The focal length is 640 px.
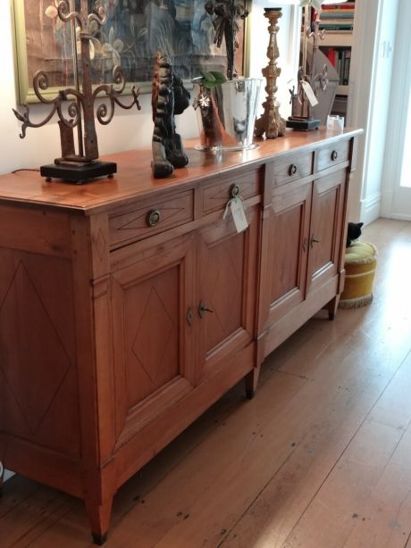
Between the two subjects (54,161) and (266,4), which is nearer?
(54,161)

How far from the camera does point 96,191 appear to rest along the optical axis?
1.54 metres

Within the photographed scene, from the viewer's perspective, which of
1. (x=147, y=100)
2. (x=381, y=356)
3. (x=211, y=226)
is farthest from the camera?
(x=381, y=356)

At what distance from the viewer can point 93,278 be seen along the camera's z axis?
1.45 metres

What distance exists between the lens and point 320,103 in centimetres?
424

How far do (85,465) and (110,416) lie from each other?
0.14 metres

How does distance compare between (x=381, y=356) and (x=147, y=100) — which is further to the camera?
(x=381, y=356)

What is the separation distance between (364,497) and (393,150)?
3.62m

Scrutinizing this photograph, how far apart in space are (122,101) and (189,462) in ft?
3.97

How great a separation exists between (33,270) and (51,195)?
189 millimetres

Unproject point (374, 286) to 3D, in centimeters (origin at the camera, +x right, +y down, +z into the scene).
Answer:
(95, 7, 359)

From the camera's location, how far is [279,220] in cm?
238

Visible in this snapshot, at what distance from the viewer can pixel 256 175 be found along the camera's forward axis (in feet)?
7.02

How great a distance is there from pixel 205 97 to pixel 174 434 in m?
1.13

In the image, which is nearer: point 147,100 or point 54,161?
point 54,161

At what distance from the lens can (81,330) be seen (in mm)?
1507

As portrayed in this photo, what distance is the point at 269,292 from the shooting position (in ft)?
7.83

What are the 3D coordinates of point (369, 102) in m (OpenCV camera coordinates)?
(1.11, -1.16, 4.34)

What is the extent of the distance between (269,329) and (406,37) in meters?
3.18

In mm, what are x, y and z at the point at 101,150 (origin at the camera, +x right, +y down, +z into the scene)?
(-341, -405, 2100)

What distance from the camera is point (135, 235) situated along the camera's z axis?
158 cm

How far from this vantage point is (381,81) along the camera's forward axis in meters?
4.54

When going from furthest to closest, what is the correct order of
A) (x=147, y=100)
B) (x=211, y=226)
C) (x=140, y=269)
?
(x=147, y=100), (x=211, y=226), (x=140, y=269)
